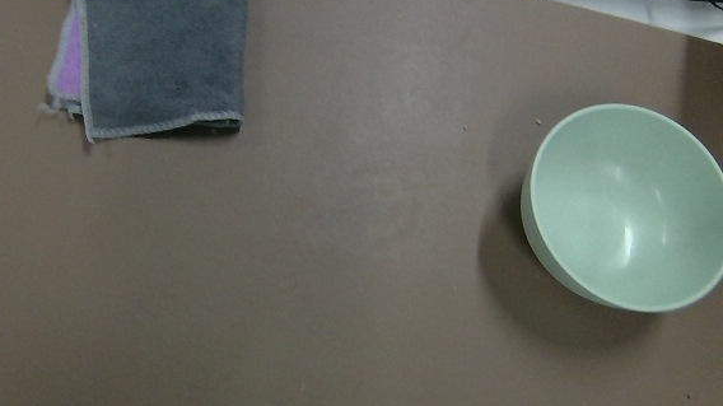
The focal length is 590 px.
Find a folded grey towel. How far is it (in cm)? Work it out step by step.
Pixel: (157, 51)
Edges: (56, 50), (243, 58)
Span in the image = sqrt((243 - 56)^2 + (58 - 50)^2) = 187 px
Physical span ≈ 12.8 cm
Distance = focal length * physical span / span in the image = 590 * 12.8 / 187 = 40.4 cm
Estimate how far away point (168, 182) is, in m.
0.392
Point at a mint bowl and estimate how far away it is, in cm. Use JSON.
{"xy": [625, 204], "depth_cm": 40.3}
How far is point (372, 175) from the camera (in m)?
0.410
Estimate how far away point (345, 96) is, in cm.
42.5
